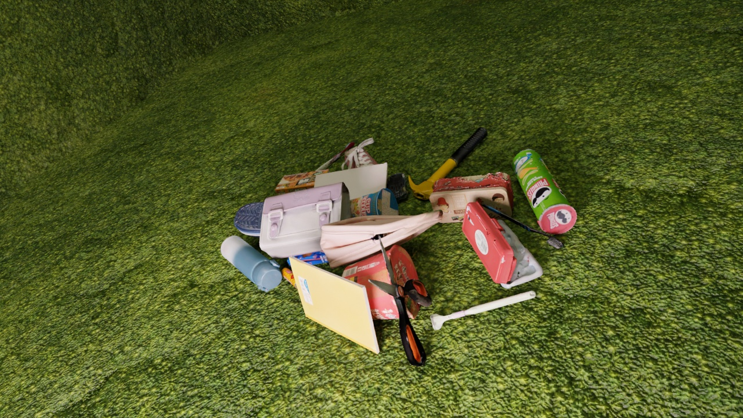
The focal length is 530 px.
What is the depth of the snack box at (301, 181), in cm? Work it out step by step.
Opposite edges: (279, 181), (328, 172)
Actual span parallel to the image plane ≈ 14.3 cm
Span in pixels = √((328 − 279)² + (181 − 172)²) = 50 px
Depth = focal length × actual span / span in pixels = 530 × 14.3 / 50 = 151.6 cm
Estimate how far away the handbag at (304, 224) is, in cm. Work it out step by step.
Opposite edges: (259, 230), (349, 212)
Actual span parallel to the image plane ≈ 20.8 cm
Span in pixels = √((349 − 259)² + (230 − 212)²) = 92 px
Depth = focal length × actual span / span in pixels = 530 × 20.8 / 92 = 119.8 cm
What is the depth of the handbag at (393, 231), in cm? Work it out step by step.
Opposite edges: (321, 249), (442, 215)
Actual span parallel to the image plane ≈ 25.1 cm
Span in pixels = √((442 − 321)² + (249 − 215)²) = 126 px
Depth = focal length × actual span / span in pixels = 530 × 25.1 / 126 = 105.6 cm
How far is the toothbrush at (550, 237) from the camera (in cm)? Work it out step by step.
Opposite edges: (480, 201), (562, 247)
Actual span parallel to the image plane ≈ 18.9 cm
Span in pixels = √((562 − 480)² + (247 − 201)²) = 94 px
Depth = focal length × actual span / span in pixels = 530 × 18.9 / 94 = 106.6 cm
